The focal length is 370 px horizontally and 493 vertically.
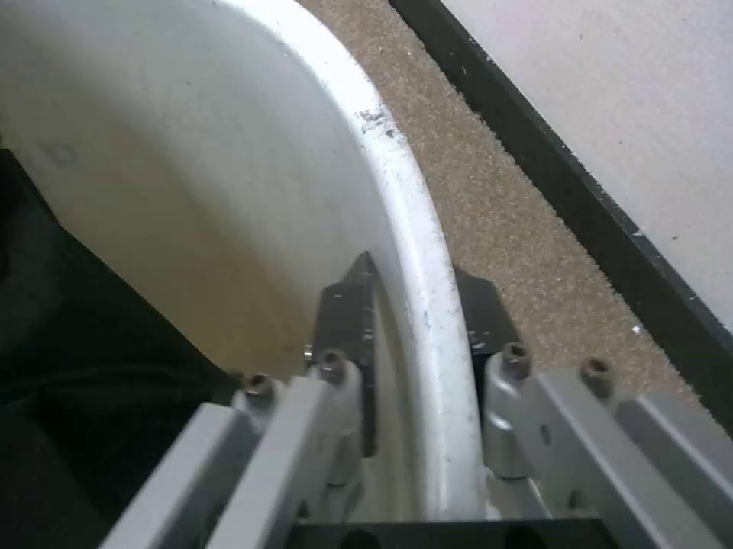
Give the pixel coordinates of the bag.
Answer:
(62,327)

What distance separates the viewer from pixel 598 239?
1.116ft

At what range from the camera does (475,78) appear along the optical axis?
40.6 centimetres

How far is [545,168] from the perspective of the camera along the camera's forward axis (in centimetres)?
36.5

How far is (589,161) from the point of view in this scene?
13.25 inches

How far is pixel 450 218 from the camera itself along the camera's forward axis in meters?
0.388

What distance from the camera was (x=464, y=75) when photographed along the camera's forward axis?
41.8 centimetres

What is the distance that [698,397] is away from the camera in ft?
0.986

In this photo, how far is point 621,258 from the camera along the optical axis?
326mm
